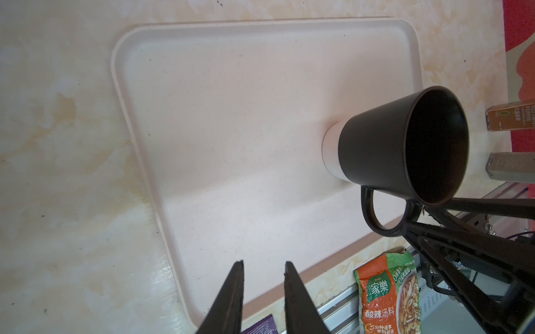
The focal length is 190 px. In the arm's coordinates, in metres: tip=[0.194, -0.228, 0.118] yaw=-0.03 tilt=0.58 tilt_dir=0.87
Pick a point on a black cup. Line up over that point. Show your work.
Black cup: at (402, 145)
Spot straight below the gripper: (226, 214)
Offset right in the image ≈ 0.104 m
Offset up in the image ≈ 0.061 m
Image right, in the arm's axes = (cos(yaw), sin(yaw)) = (cos(-0.03), sin(-0.03)) = (1.000, -0.030)
Image up, in the arm's axes = (-sin(yaw), cos(yaw)) = (0.030, 1.000)
Move = offset right × image right + offset up × image up = 0.104 × (1.000, -0.030) + 0.061 × (0.030, 1.000) = (0.106, 0.058) m
Target = tip + move = (0.194, -0.228) + (0.106, 0.058) = (0.300, -0.170) m
Distance to move = √(0.106² + 0.058²) = 0.121 m
Already lined up (within 0.02 m)? 0.121 ≥ 0.02, so no
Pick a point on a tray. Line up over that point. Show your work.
Tray: at (235, 94)
Spot straight below the gripper: (226, 214)
Offset right in the image ≈ 0.010 m
Offset up in the image ≈ 0.114 m
Image right, in the arm's axes = (cos(yaw), sin(yaw)) = (cos(-0.03), sin(-0.03)) = (1.000, -0.030)
Image up, in the arm's axes = (-sin(yaw), cos(yaw)) = (0.030, 1.000)
Move = offset right × image right + offset up × image up = 0.010 × (1.000, -0.030) + 0.114 × (0.030, 1.000) = (0.013, 0.114) m
Target = tip + move = (0.194, -0.228) + (0.013, 0.114) = (0.207, -0.114) m
Distance to move = √(0.013² + 0.114²) = 0.115 m
Already lined up (within 0.02 m)? 0.115 ≥ 0.02, so no
